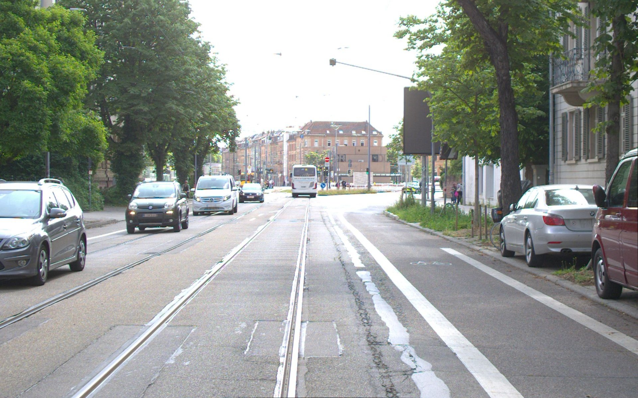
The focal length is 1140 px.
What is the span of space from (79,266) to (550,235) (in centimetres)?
819

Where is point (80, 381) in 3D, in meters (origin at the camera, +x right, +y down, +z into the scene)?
(-1.78, 1.40, 8.56)

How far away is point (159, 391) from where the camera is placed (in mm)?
8186

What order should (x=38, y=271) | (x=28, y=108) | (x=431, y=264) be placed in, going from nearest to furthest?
(x=38, y=271) → (x=431, y=264) → (x=28, y=108)

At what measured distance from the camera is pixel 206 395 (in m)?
8.01

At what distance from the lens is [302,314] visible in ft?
43.8

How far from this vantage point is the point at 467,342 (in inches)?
431

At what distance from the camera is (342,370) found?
9.13 meters

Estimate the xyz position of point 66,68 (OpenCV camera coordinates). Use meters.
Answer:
(-9.19, -4.64, 41.87)

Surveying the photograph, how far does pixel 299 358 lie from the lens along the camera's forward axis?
10045 mm

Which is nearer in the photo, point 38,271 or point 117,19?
point 38,271

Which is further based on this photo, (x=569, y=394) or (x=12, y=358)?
(x=12, y=358)

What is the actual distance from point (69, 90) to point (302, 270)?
24.8m

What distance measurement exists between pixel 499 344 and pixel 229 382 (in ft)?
11.2

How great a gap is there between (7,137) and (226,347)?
104ft

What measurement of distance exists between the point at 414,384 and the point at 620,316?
5639mm

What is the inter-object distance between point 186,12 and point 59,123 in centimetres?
2961

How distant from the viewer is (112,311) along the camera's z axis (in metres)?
13.1

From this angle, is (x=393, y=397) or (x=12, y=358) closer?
(x=393, y=397)

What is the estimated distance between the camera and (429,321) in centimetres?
1255

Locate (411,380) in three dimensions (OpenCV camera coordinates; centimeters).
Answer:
(72, 140, 863)

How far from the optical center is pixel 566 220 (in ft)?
63.6

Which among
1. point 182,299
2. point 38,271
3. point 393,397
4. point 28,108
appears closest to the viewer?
point 393,397
